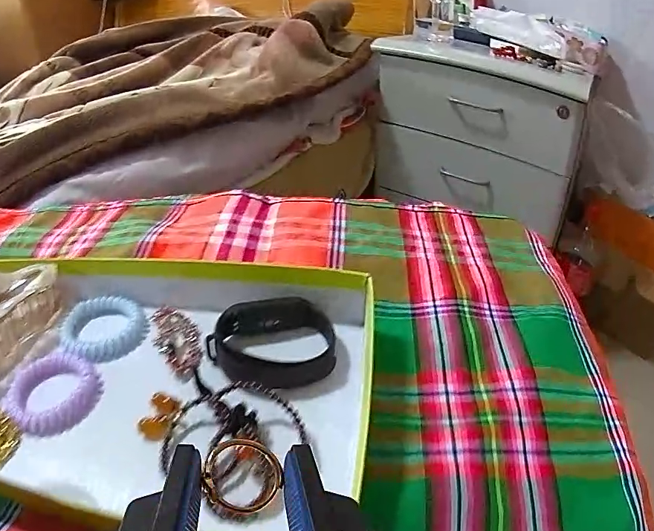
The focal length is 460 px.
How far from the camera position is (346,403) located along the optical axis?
8.44 inches

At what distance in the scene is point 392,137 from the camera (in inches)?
34.95

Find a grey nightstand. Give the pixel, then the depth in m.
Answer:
(478, 137), 0.786 m

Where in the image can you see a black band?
(276, 340)

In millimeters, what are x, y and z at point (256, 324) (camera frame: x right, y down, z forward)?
(-38, 32, 244)

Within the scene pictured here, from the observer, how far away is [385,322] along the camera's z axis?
10.57 inches

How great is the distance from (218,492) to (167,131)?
536mm

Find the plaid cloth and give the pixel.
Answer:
(478, 367)

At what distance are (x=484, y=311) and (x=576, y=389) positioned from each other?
76mm

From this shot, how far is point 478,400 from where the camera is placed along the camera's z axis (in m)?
0.217

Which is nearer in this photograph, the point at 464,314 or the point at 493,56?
the point at 464,314

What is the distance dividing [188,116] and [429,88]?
1.444 feet

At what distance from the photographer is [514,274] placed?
0.311 meters

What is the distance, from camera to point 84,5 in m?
1.598

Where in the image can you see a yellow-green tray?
(366, 367)

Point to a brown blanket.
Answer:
[64,107]

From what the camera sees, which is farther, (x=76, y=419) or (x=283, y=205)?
(x=283, y=205)

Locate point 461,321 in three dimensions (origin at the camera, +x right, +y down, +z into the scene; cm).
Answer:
(8.1, 3.0, 26.4)

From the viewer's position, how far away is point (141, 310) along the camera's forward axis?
0.257m

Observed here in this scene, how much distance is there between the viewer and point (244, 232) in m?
0.328

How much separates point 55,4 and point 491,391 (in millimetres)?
2143

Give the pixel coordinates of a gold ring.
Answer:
[241, 479]

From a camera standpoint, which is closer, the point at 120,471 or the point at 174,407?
the point at 120,471
